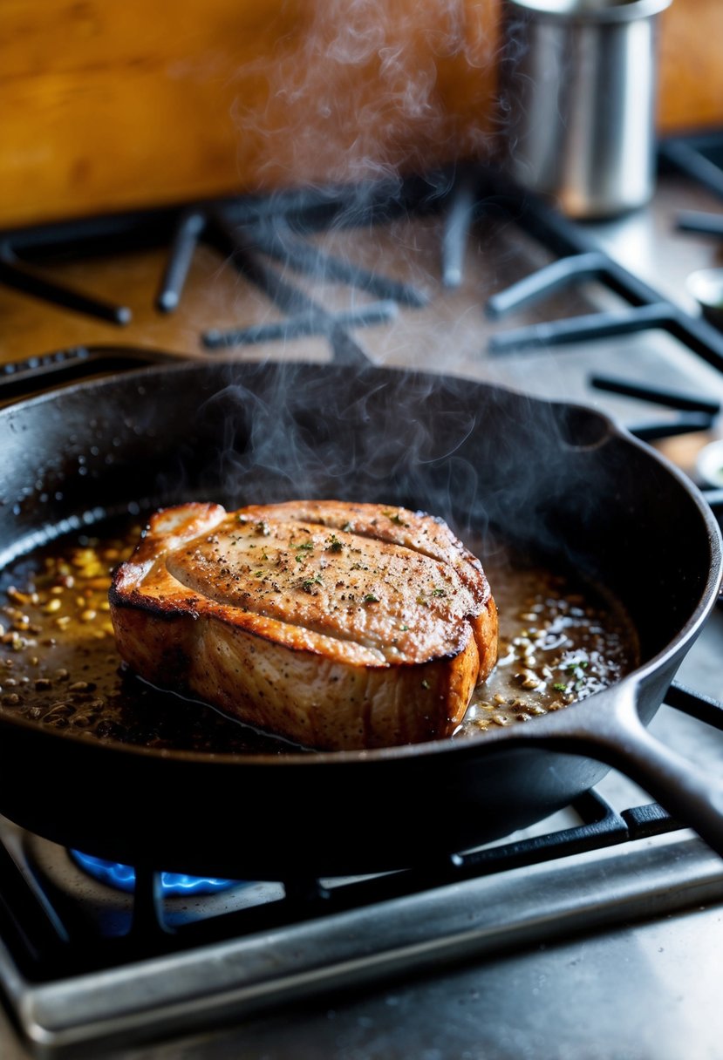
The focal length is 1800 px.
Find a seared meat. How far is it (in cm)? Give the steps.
Pixel: (310, 618)
Opposite edges: (111, 589), (495, 647)
Size in the image = √((495 − 111)² + (647 − 589)²) = 388 px
Real size ≈ 13.0 cm
Depth = focal length × real size / size in the image = 1800 × 13.0 / 388 = 60.3 cm
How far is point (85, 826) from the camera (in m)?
0.536
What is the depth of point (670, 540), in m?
0.652
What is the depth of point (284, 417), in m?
0.758
